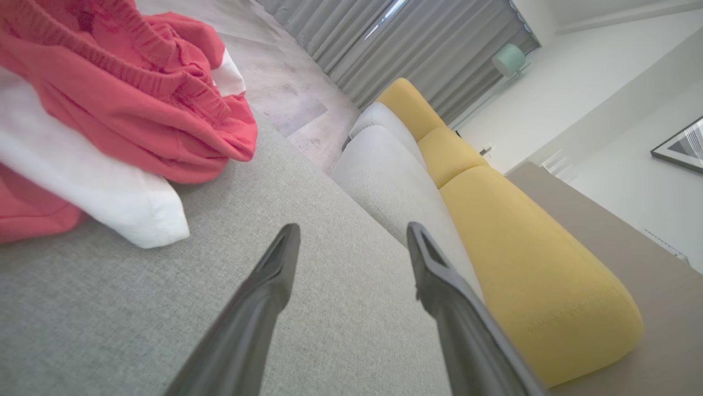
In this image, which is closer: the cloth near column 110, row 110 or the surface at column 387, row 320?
The cloth near column 110, row 110 is closer to the camera.
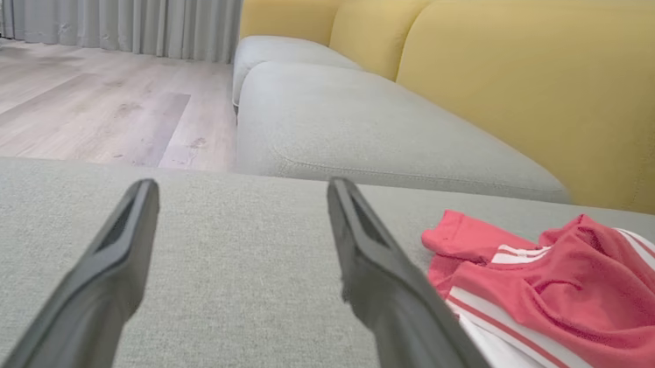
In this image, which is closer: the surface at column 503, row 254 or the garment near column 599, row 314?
The garment near column 599, row 314 is closer to the camera.
